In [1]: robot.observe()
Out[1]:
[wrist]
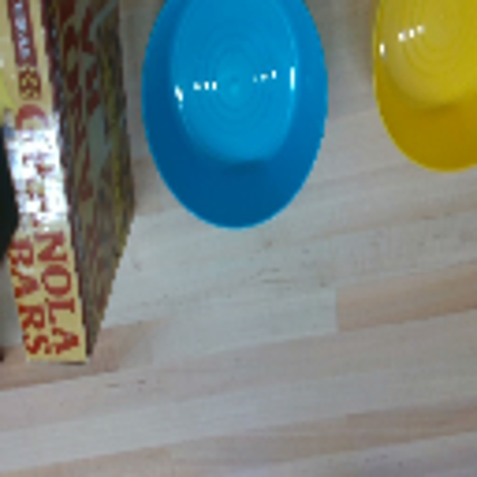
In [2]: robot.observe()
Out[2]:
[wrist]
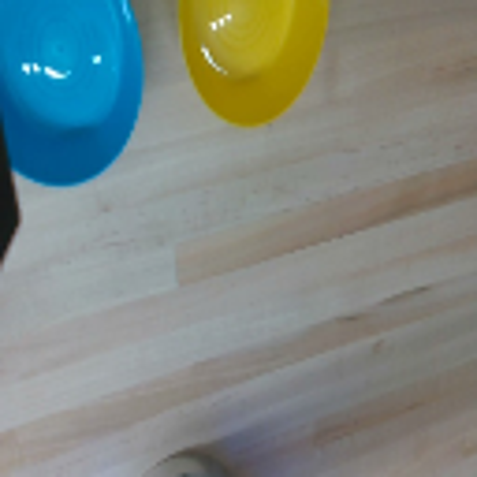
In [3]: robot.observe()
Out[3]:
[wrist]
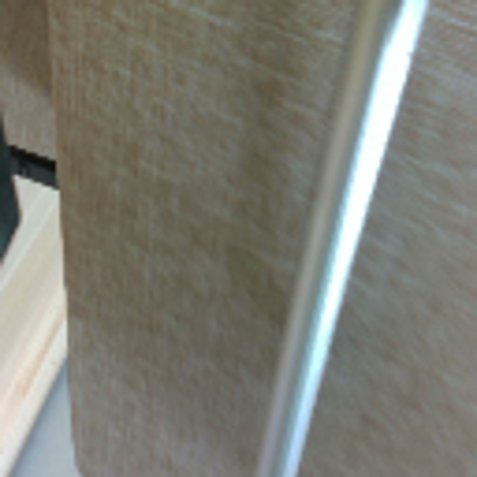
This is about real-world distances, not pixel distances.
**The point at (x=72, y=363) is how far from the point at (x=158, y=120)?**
100 mm

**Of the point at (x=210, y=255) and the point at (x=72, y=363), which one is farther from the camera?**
the point at (x=72, y=363)

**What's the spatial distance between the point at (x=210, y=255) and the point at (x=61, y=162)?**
61 mm

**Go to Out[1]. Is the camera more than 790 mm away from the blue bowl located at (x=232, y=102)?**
no

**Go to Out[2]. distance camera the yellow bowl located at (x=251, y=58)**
396 mm

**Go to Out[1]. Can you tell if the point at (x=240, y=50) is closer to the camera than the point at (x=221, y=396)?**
yes

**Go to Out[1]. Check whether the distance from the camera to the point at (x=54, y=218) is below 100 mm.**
no

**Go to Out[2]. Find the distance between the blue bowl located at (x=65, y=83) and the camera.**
364 mm

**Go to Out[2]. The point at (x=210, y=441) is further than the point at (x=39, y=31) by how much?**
189 mm

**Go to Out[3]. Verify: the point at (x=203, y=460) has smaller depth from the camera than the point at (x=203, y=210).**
no

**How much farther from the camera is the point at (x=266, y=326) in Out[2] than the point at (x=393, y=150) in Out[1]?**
151 mm

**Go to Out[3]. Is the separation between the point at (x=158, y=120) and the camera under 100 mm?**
no

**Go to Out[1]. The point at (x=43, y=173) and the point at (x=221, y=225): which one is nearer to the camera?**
the point at (x=43, y=173)

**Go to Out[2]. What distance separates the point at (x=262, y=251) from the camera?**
469 mm

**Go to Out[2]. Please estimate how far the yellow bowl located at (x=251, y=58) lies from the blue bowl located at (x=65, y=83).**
153 mm

